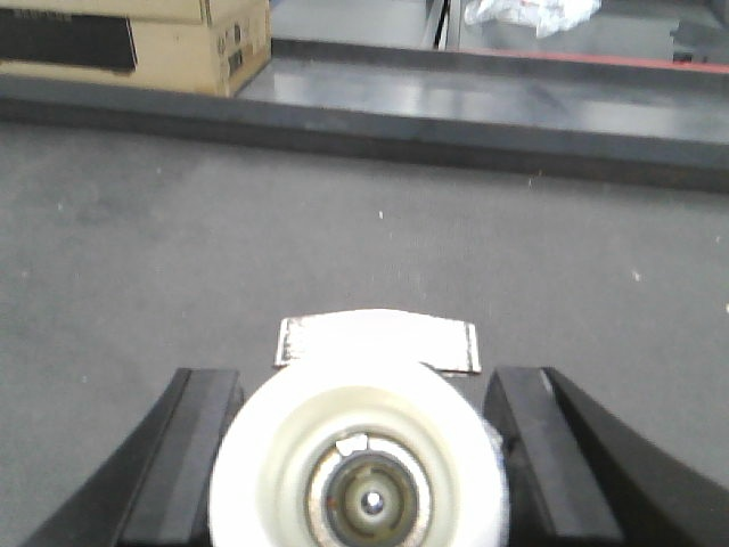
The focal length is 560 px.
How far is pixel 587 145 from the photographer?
2.443ft

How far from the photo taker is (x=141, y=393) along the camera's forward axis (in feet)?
1.723

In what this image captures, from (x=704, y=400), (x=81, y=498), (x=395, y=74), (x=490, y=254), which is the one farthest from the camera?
(x=395, y=74)

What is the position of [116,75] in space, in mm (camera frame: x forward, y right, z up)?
(792, -344, 250)

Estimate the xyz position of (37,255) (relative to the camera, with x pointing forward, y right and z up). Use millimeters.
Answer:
(651, -374, -1)

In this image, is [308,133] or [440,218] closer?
[440,218]

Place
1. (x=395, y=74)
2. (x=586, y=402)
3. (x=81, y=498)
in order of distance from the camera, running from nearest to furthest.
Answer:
(x=81, y=498) → (x=586, y=402) → (x=395, y=74)

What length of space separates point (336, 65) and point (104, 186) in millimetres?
434

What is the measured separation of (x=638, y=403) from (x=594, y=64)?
0.625m

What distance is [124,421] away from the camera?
50.5cm

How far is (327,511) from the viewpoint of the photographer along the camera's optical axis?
0.090m

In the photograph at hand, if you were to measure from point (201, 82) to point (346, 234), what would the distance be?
310mm

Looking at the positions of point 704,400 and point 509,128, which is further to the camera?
point 509,128

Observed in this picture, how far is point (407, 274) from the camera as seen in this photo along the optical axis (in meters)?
0.643

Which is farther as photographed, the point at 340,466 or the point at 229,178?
the point at 229,178

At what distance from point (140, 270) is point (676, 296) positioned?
596 mm

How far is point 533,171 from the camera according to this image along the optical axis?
78.1 centimetres

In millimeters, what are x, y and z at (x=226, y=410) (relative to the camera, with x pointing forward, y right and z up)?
(99, -24, -27)

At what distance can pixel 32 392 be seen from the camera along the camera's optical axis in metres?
0.524

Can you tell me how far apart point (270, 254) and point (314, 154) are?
21.0 cm

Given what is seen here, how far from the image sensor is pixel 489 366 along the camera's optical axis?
55.5 centimetres

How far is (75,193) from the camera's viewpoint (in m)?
0.733
